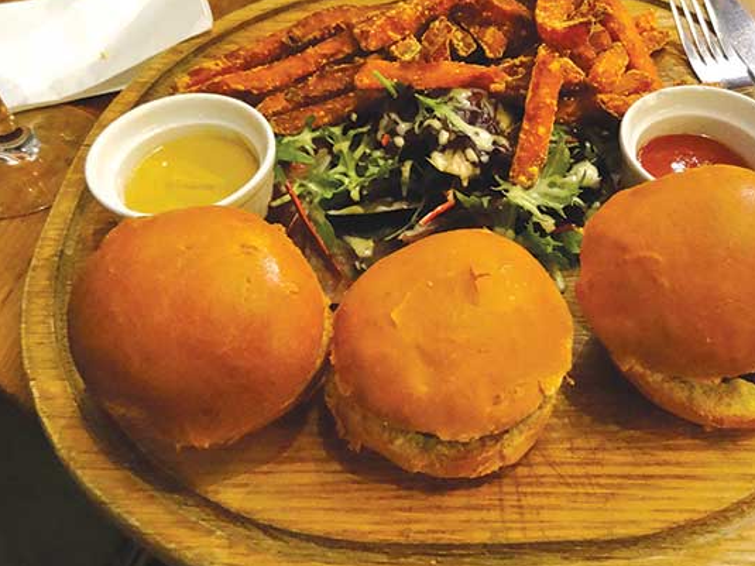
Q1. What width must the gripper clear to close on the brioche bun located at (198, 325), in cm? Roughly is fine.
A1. 8

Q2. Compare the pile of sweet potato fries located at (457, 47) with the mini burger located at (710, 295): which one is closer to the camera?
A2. mini burger

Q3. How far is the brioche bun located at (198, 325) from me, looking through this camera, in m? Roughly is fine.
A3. 0.40

